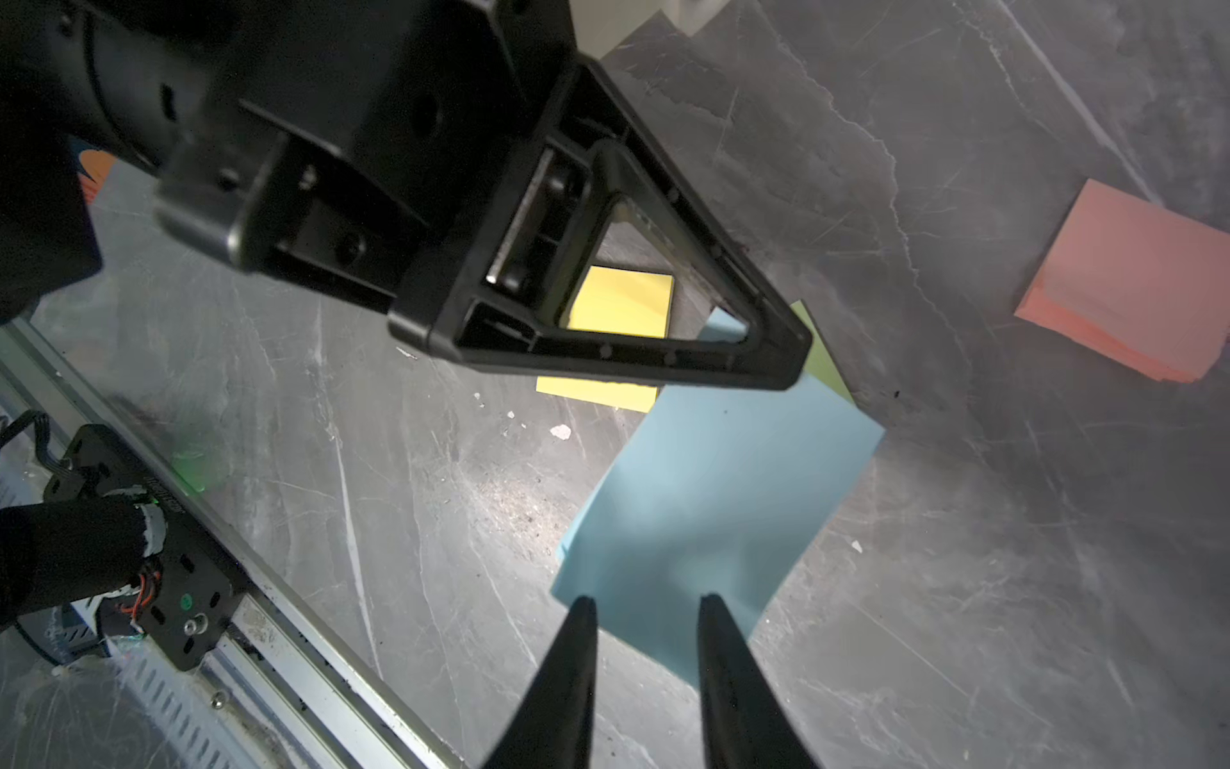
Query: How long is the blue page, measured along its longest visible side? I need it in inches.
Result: It comes to about 2.7in.
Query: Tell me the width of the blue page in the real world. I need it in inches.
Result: Roughly 1.8in.
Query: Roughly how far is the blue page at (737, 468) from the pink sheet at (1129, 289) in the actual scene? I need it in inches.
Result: It's about 9.7in.
